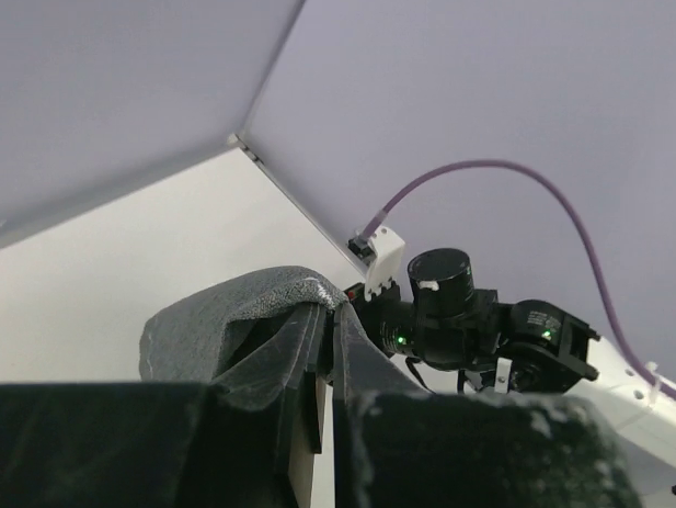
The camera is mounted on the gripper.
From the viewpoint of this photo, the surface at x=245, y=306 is 15.1 cm away.
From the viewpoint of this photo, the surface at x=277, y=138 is 83.0 cm away.
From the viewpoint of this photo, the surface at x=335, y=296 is 13.9 cm away.
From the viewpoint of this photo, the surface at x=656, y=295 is 59.4 cm away.
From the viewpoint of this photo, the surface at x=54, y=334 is 50.3 cm away.
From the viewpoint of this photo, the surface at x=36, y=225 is 55.8 cm away.
